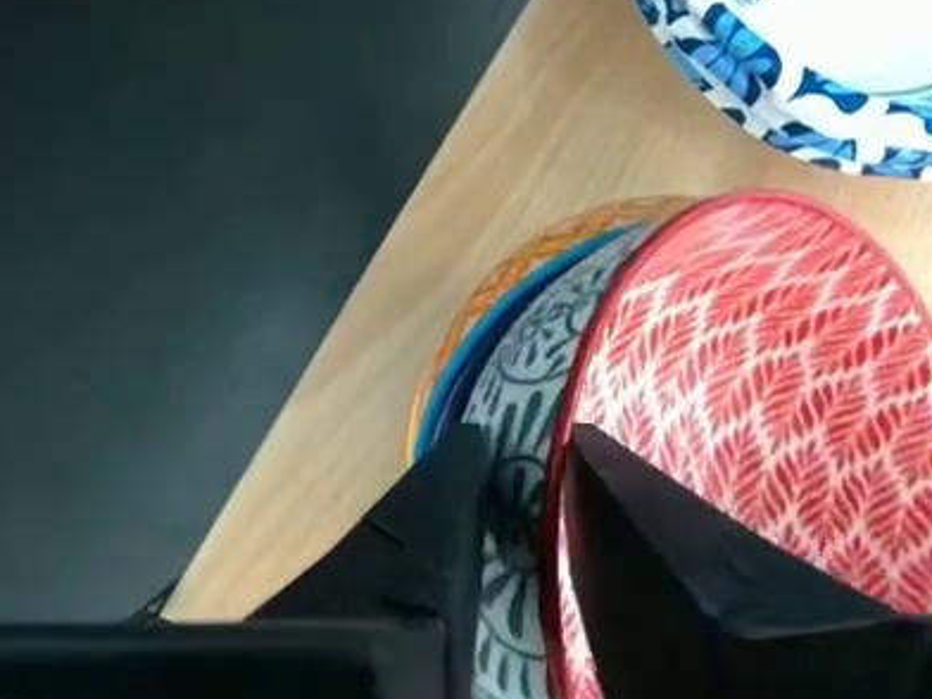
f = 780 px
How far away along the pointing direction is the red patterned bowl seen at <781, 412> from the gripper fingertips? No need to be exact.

0.05 m

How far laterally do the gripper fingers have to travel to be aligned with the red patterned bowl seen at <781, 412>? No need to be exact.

right 0.05 m

